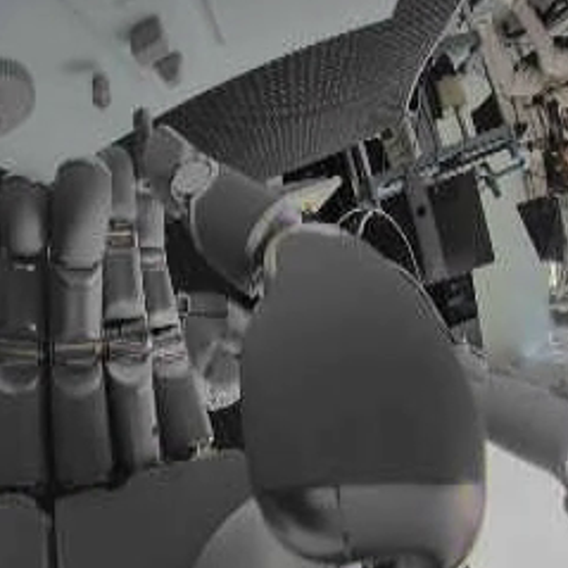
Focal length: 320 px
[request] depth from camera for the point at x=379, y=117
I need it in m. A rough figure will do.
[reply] ~0.56m
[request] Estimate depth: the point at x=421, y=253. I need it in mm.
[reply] ~1223mm
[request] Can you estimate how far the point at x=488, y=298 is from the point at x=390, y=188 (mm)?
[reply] ~2836mm
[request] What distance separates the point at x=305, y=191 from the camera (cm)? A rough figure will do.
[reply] ~151cm
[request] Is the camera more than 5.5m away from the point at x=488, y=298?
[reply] no
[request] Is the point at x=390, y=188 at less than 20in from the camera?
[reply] no
